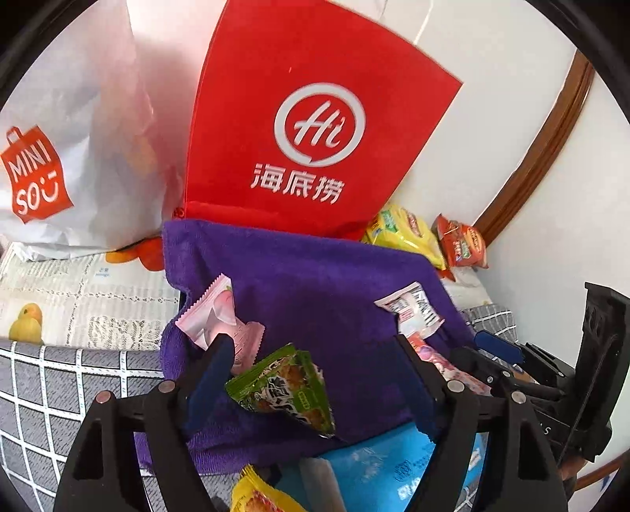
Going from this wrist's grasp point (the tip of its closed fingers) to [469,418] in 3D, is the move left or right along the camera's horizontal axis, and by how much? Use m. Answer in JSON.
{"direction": "right", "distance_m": 0.049}

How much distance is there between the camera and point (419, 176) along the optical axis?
40.6cm

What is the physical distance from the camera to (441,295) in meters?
0.319

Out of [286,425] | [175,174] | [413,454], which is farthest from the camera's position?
[175,174]

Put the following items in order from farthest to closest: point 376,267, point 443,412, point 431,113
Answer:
point 376,267, point 431,113, point 443,412

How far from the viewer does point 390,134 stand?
20.5 cm

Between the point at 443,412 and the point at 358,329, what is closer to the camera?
the point at 443,412

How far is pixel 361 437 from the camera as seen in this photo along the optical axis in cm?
14.2

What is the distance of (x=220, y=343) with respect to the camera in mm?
95

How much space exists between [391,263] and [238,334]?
23.6 cm

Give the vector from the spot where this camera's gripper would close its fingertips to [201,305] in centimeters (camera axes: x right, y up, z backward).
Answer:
(-7.5, 1.3, -2.2)

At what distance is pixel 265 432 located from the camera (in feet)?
0.469

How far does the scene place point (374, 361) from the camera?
0.234 meters

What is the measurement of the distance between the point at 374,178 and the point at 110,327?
0.303 metres

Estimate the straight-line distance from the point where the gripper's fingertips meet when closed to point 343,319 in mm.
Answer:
131

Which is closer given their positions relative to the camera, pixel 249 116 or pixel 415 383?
pixel 415 383

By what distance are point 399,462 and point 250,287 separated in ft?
0.667

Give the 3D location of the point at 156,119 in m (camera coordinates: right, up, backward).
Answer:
(-0.159, 0.158, -0.173)

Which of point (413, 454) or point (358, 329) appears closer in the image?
point (413, 454)

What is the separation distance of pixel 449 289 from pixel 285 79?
41.2 centimetres

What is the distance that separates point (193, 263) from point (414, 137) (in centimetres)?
25.1

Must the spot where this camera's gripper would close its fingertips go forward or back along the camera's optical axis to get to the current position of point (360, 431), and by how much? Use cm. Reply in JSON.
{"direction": "forward", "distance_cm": 2.0}

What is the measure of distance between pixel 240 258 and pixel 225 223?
44mm

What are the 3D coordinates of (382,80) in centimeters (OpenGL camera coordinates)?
(6.3, 17.2, -15.7)

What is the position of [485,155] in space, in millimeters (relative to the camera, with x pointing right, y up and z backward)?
(390, 264, -388)

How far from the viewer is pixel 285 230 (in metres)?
0.274

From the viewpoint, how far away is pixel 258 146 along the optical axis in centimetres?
19.4
